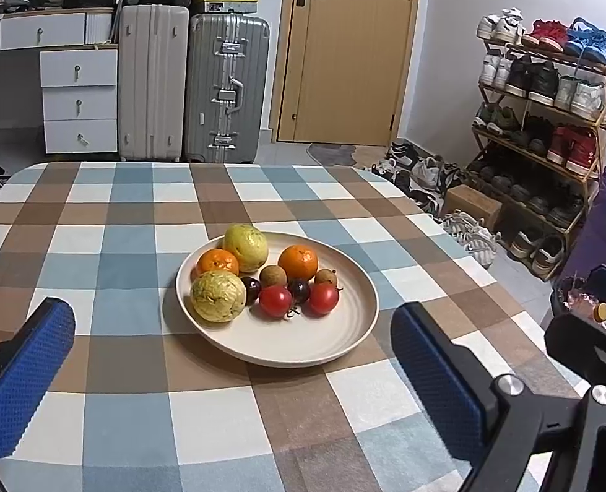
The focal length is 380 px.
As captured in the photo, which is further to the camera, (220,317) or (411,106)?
(411,106)

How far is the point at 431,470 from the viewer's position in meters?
0.278

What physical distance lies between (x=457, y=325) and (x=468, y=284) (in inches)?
4.15

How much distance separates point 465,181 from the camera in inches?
83.88

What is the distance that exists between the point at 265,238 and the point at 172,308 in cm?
16.5

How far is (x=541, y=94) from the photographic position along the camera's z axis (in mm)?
1452

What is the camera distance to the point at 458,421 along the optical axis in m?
0.078

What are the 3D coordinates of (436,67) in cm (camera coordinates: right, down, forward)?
(110.9, -134.7, 265.2)

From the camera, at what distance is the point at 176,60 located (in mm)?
1446

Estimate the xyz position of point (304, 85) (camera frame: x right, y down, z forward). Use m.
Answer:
(0.035, -1.148, 2.577)

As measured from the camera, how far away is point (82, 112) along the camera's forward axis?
1.465 metres

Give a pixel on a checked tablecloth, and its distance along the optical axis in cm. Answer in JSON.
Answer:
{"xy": [130, 236], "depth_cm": 48.7}

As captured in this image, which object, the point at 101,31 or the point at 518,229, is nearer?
the point at 101,31

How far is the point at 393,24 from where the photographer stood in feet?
8.320

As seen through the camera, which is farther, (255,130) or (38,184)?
(255,130)

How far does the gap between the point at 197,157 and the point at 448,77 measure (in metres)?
2.013

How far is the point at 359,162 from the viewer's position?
2.709 metres

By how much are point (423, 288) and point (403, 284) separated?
30 mm
